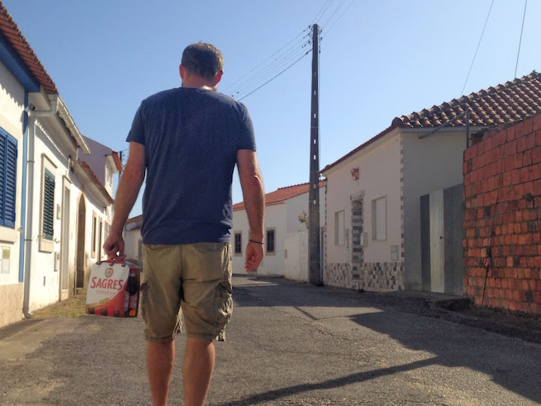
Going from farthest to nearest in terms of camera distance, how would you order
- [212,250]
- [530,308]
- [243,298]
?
[243,298] → [530,308] → [212,250]

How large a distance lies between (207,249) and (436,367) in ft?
9.91

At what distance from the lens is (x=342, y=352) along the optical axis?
607 cm

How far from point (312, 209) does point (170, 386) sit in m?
19.5

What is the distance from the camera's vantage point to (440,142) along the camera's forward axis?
57.7ft

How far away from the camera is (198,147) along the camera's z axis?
3.10m

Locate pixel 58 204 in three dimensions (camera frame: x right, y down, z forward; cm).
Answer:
(-400, 3, 1332)

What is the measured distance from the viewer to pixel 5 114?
330 inches

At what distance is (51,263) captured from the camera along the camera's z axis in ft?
38.5

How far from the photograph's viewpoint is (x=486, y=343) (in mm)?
6901

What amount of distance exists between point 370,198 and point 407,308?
9172 millimetres

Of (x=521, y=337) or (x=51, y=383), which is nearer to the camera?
(x=51, y=383)

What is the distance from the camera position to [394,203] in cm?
1795

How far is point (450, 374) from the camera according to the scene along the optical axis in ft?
16.7

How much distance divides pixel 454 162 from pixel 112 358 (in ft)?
44.5

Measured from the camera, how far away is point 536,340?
7.29 metres

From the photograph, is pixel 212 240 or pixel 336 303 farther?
pixel 336 303

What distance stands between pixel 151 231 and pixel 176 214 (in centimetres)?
14

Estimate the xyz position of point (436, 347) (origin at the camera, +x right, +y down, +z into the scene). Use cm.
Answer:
(149, 130, 654)

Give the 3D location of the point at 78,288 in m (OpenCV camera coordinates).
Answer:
(-4.72, 2.11, 17.35)

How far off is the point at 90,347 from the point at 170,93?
3634 millimetres

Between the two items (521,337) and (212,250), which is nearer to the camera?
(212,250)

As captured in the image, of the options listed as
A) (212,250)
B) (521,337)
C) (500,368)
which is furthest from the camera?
(521,337)
